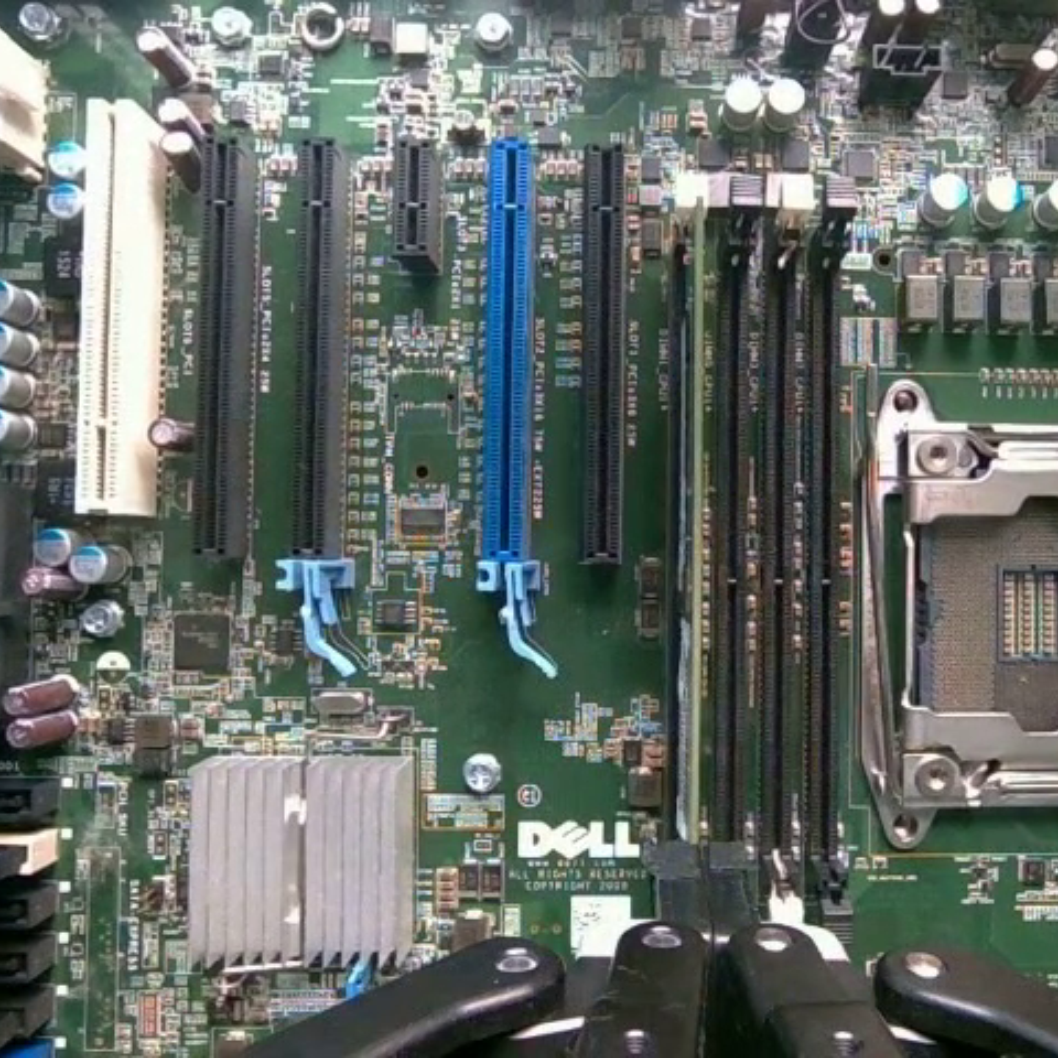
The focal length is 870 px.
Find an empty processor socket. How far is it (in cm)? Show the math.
Location: (1039, 620)
Edge pixels: (1028, 427), (1032, 806)
Size in the image = sqrt((1032 - 1028)**2 + (806 - 427)**2) = 379 px
True size ~ 8.4 cm
Distance = focal length * true size / size in the image = 870 * 8.4 / 379 = 19.3 cm
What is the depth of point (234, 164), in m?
0.184
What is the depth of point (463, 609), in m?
0.192
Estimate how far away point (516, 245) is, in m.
0.186
